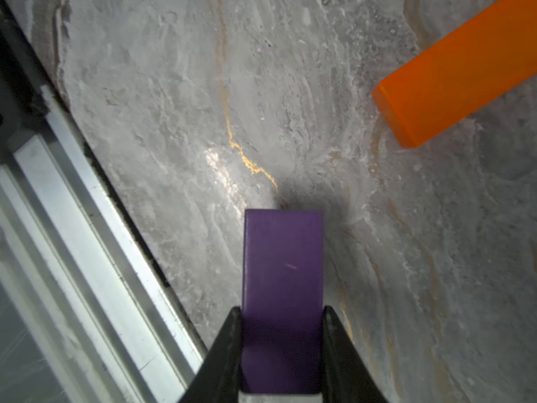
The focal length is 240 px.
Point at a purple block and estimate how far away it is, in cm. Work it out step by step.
Pixel: (283, 234)
Edges: (242, 301), (322, 303)
Span in pixels = √((322 − 242)² + (303 − 301)²) = 80 px
Physical span ≈ 2.9 cm
Distance = focal length × physical span ÷ span in pixels = 240 × 2.9 ÷ 80 = 8.7 cm
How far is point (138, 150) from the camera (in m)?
0.129
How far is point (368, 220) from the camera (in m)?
0.114
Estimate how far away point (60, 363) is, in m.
0.143
